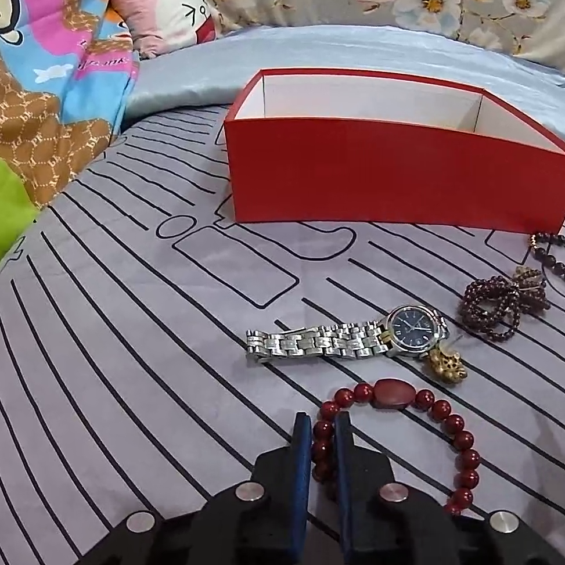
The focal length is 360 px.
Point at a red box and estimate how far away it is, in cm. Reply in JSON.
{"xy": [319, 143], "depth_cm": 16.7}
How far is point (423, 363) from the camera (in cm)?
14.9
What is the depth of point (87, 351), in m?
0.144
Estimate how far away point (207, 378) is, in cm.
14.1
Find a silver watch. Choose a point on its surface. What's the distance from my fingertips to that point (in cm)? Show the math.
Where the fingertips would meet: pixel (320, 423), depth ≈ 13.1 cm
Silver watch: pixel (413, 328), depth ≈ 15.1 cm
Ahead = object depth − fingertip depth = 15.1 − 13.1 = 2.0 cm
Right of the fingertips ≈ 4.0 cm
Down from the fingertips ≈ -3.6 cm
Straight-line distance = √(ahead² + right² + down²) = √(2.0² + 4.0² + (-3.6)²) = 5.7 cm
